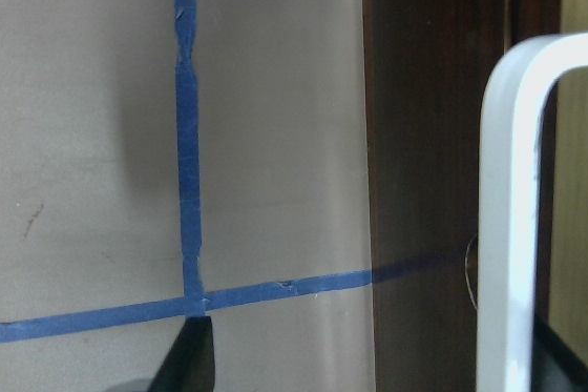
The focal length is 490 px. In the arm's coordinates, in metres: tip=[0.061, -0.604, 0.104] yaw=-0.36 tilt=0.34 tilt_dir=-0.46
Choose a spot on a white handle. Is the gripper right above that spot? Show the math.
White handle: at (510, 211)
Where the gripper would land: (275, 229)
Offset right in the image ≈ 0.018 m
Offset up in the image ≈ 0.049 m
Image right, in the arm's axes = (cos(yaw), sin(yaw)) = (cos(-0.36), sin(-0.36)) = (0.936, -0.352)
Image up, in the arm's axes = (-sin(yaw), cos(yaw)) = (0.352, 0.936)
Move = offset right × image right + offset up × image up = 0.018 × (0.936, -0.352) + 0.049 × (0.352, 0.936) = (0.034, 0.040) m
New position = tip + move = (0.061, -0.604) + (0.034, 0.040) = (0.095, -0.564) m
Distance to move = √(0.034² + 0.040²) = 0.052 m
Lined up (within 0.02 m)? 0.052 ≥ 0.02, so no
